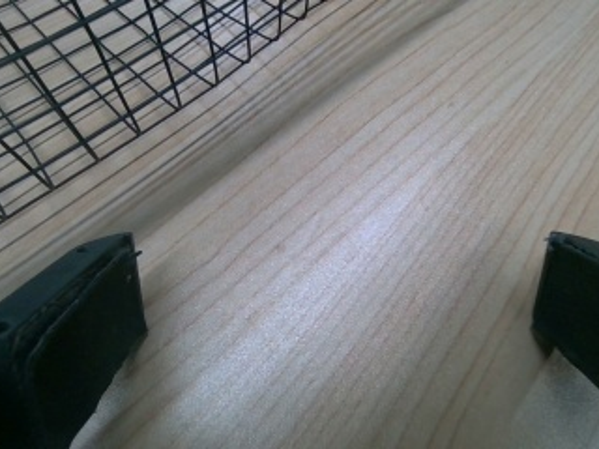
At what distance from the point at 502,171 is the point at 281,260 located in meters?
0.07

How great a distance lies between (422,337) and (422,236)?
2.6 centimetres

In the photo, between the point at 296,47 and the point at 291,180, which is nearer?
the point at 291,180

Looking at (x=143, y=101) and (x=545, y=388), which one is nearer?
(x=545, y=388)

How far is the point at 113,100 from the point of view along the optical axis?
128mm

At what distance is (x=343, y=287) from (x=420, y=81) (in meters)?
0.07

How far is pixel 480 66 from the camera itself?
5.31 inches

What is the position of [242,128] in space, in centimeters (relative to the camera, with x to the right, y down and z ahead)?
(-1.7, -2.9, 12.2)

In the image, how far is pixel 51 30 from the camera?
14.5cm

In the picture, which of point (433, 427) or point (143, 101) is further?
point (143, 101)

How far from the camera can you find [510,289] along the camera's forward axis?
9.6 cm

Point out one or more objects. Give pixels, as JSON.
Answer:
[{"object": "basket mesh", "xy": [38, 103]}]

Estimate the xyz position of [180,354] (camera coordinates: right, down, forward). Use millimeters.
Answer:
(-27, 30, 93)

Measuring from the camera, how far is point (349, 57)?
13.6cm

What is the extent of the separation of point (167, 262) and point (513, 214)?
0.09 metres

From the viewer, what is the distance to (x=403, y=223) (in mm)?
108

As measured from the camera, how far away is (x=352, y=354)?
0.09 metres

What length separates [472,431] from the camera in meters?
0.09
